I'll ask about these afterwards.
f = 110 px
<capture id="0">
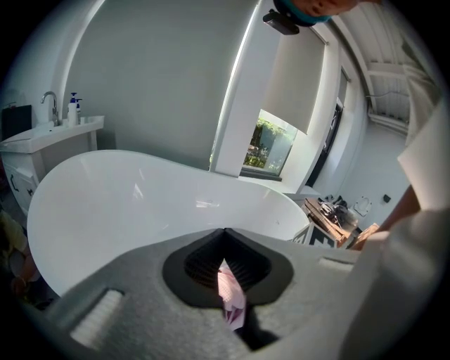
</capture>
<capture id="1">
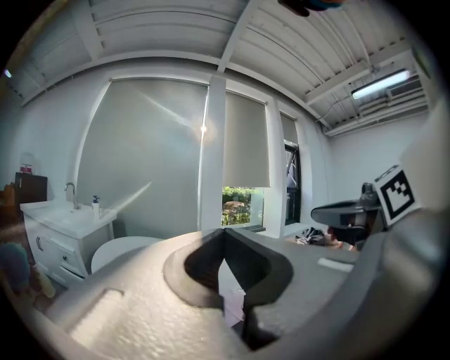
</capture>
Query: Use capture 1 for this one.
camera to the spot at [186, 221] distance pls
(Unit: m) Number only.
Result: 1.039
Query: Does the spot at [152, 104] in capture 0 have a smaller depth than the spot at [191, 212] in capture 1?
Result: Yep.
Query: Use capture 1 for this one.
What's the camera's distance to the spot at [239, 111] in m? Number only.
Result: 1.381
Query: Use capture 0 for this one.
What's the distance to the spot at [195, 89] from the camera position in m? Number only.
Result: 0.590
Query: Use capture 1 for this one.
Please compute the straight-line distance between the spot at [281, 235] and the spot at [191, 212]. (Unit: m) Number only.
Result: 1.224
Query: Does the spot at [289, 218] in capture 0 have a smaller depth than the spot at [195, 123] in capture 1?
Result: Yep.
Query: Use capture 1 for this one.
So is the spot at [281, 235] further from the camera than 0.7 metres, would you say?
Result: Yep.
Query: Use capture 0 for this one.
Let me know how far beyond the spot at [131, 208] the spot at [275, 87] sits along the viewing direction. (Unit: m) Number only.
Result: 0.220
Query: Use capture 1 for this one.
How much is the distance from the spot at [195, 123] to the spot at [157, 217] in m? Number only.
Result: 1.116
